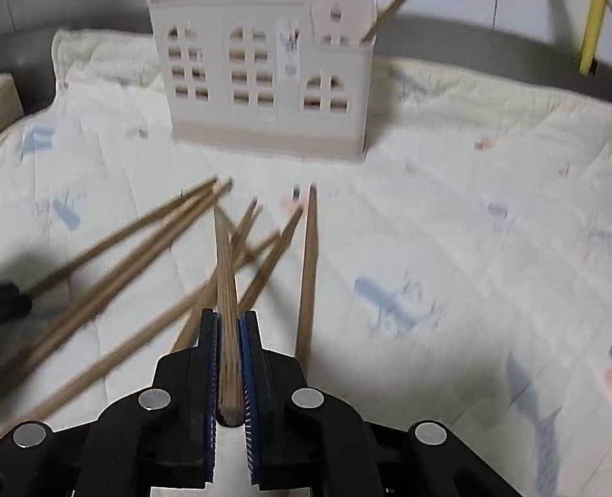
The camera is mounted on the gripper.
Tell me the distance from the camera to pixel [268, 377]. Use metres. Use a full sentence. The depth at pixel [268, 377] is 0.084 m.
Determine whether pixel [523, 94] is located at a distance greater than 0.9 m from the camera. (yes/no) no
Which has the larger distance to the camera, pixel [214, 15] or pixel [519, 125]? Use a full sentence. Between pixel [214, 15] and pixel [519, 125], the more distant from the lens is pixel [519, 125].
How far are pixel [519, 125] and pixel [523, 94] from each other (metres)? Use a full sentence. Taking depth into account, pixel [519, 125] and pixel [523, 94] are 0.035 m apart.
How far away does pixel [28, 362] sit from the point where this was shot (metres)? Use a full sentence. The camera sees pixel [28, 362] at a depth of 0.188 m.
